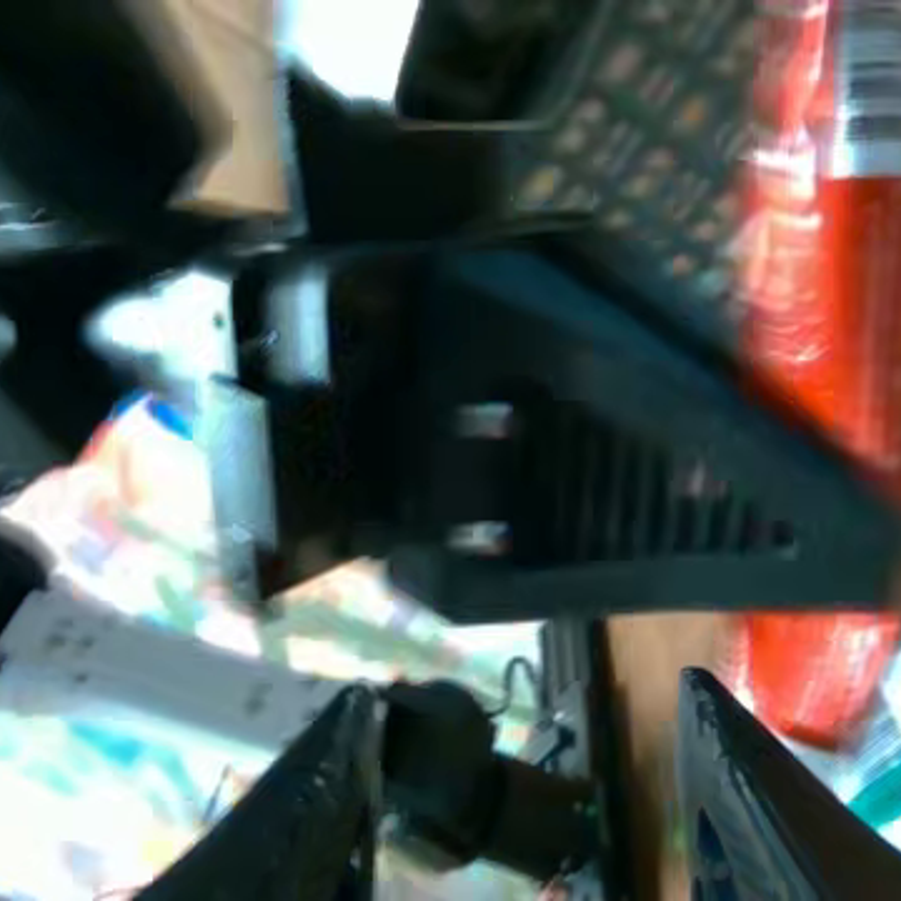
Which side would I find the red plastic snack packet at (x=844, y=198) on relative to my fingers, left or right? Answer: right
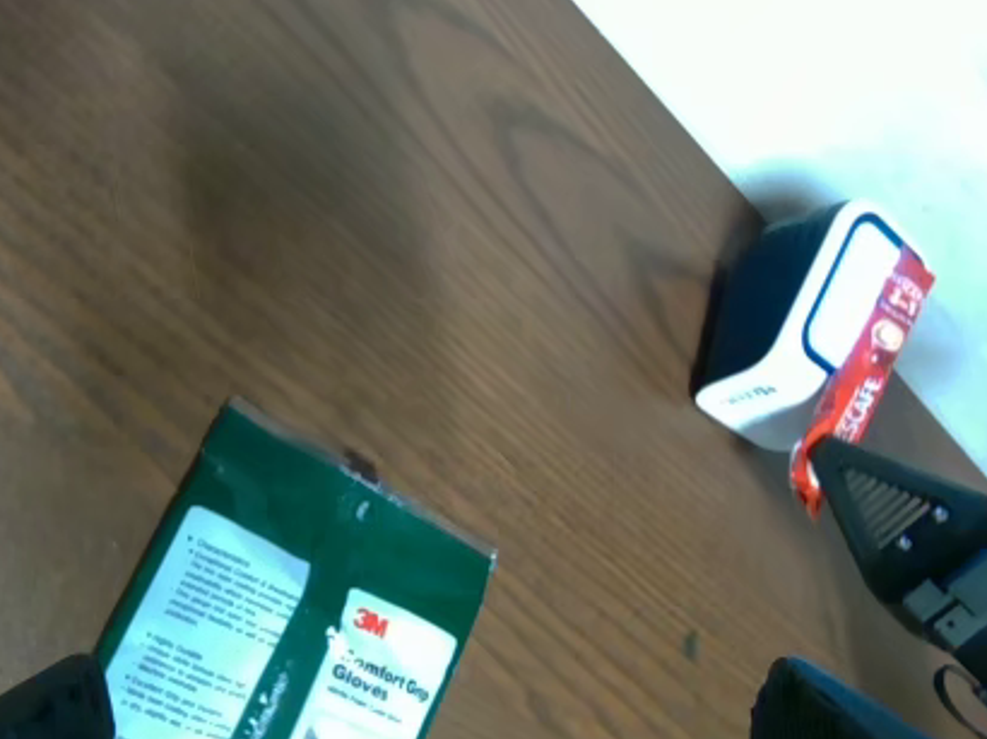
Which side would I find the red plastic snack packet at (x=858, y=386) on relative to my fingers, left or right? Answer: right
